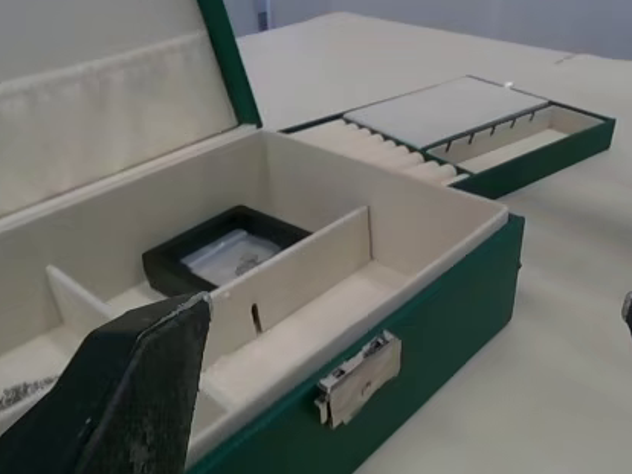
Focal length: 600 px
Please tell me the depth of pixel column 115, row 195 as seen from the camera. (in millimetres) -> It's roughly 290 mm from the lens.
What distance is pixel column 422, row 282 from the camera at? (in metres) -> Roughly 0.207 m from the viewpoint.
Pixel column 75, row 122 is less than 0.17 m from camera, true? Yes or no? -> No.
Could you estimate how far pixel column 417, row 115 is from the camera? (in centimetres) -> Around 45.9 cm.
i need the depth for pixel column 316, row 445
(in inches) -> The depth is 7.2 in.
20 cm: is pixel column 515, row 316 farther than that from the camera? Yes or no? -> Yes.
